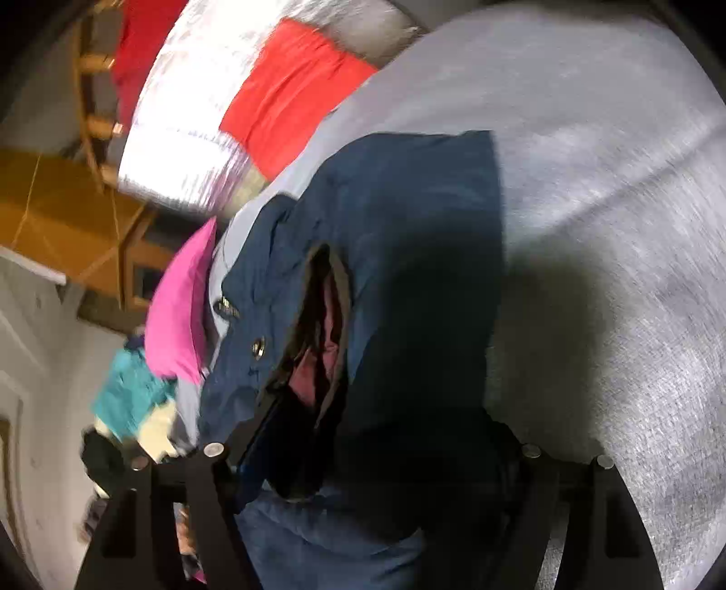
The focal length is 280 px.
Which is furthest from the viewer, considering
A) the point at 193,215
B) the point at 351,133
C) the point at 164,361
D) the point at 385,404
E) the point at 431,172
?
the point at 193,215

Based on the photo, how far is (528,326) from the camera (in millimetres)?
103

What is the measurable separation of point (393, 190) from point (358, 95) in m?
0.421

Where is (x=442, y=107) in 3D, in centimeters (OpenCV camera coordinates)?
(6.6, -18.5, 18.5)

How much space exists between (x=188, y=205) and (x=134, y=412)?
81.2 cm

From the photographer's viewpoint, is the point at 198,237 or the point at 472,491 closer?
the point at 472,491

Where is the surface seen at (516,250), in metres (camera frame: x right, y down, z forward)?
(0.070, -0.032, 0.114)

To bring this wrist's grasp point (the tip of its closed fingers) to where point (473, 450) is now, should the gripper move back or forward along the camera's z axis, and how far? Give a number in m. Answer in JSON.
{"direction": "back", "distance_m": 0.052}

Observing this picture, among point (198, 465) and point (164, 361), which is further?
point (164, 361)

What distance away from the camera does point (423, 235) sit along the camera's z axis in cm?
11.0

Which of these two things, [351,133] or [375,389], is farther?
[351,133]

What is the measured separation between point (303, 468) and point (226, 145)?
3.142ft

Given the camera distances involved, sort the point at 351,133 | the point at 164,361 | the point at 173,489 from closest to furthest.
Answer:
the point at 173,489
the point at 351,133
the point at 164,361

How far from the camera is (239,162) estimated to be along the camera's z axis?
29.75 inches

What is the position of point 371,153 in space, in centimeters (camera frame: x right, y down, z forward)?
(0.3, -10.1, 14.8)

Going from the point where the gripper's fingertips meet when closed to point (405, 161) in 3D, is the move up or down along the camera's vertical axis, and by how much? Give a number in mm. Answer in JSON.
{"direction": "up", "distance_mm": 119}

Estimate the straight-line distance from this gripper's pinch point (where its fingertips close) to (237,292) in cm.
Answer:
23.4

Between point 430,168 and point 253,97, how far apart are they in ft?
2.351

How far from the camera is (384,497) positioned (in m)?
0.075

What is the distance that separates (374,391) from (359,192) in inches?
4.36

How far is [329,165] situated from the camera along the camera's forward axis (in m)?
0.177

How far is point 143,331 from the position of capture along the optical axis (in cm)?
94.0

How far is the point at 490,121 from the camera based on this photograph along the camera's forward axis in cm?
14.0

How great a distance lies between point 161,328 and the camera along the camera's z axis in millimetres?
552

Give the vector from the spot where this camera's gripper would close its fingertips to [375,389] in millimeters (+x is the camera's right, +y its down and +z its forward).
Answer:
(2, -12, -31)

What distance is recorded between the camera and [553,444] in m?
0.081
